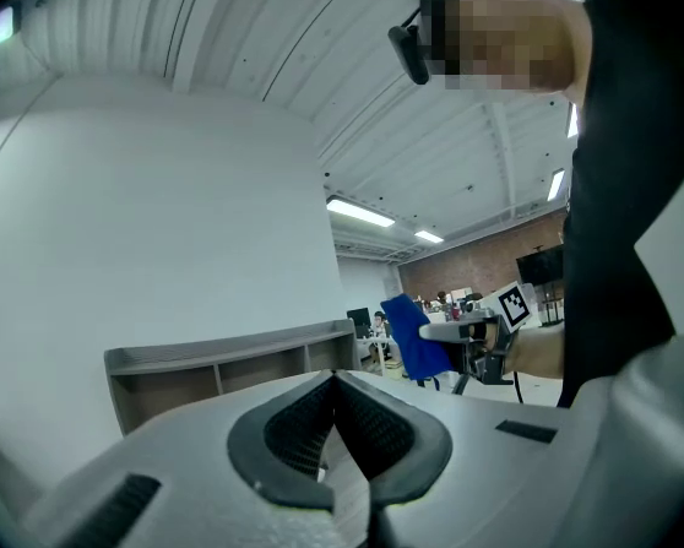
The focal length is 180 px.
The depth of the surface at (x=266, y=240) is 0.791 m.
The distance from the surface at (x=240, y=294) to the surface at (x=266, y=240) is 0.274 m.
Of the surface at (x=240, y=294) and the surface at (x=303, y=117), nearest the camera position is the surface at (x=240, y=294).
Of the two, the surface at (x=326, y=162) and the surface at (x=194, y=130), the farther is the surface at (x=326, y=162).
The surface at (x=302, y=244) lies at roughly 0.919 m from the camera.
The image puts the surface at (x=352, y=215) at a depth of 2.177 m.
